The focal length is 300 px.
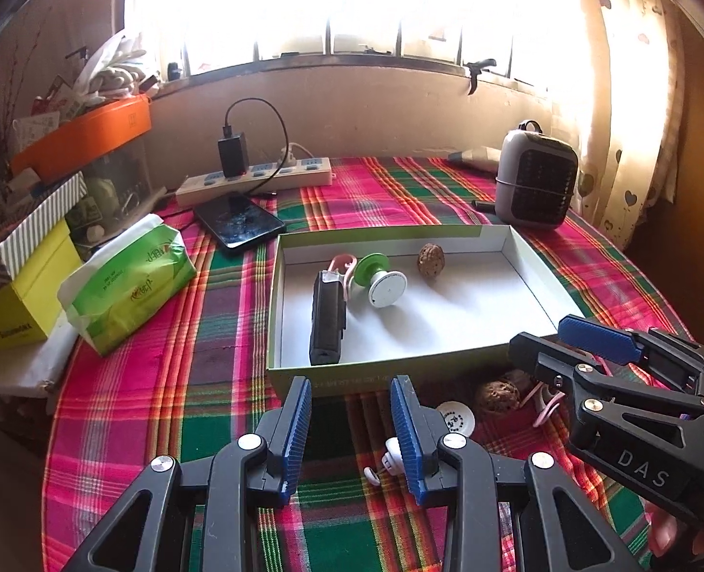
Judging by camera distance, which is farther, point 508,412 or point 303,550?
point 508,412

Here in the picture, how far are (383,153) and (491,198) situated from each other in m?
0.265

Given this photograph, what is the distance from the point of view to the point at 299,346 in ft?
0.693

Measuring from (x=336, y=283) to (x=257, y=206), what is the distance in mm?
218

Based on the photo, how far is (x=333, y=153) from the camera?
0.575 m

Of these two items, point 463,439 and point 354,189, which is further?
point 354,189

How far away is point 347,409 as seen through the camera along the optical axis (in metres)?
0.176

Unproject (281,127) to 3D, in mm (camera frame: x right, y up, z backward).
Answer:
(-137, 317, -520)

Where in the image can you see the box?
(389, 374)

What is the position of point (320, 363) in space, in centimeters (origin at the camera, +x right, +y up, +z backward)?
(-2.0, -4.8, -18.0)

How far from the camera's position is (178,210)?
0.405 m

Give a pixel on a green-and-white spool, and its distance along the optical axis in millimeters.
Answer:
(380, 280), 221 millimeters

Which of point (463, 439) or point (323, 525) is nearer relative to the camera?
point (463, 439)

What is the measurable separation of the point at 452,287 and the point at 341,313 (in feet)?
0.385

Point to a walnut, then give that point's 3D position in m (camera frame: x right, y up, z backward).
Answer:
(431, 259), at (0.069, 0.023, -0.252)

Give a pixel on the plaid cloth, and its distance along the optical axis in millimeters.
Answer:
[167, 381], 185 millimeters

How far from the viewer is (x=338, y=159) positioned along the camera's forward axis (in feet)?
1.790

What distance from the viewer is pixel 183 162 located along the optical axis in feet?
1.647

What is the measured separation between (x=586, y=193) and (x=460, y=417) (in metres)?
0.550

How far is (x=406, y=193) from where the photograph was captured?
425mm

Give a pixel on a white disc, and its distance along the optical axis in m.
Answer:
(456, 417), 0.152 m

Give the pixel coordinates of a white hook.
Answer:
(389, 461)

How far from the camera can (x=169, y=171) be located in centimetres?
50.2
